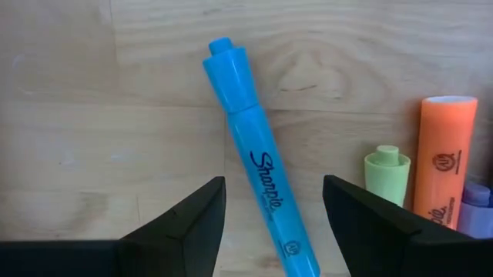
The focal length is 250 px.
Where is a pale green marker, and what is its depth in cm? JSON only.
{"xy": [387, 164], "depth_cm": 10.5}
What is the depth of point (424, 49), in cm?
10.0
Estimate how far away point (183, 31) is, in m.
0.098
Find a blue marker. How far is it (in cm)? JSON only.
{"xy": [226, 65], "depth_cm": 8.6}
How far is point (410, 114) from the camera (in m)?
0.110
